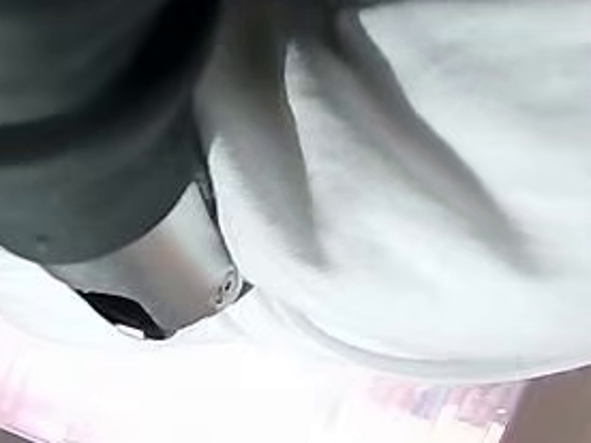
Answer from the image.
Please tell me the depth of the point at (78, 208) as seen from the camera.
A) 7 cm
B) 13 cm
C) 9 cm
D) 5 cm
C
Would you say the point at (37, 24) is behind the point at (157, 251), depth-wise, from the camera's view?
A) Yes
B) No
B
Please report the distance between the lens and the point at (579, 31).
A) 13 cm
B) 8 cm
B
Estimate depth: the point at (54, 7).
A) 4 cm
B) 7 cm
B
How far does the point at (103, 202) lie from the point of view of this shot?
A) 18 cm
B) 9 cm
B
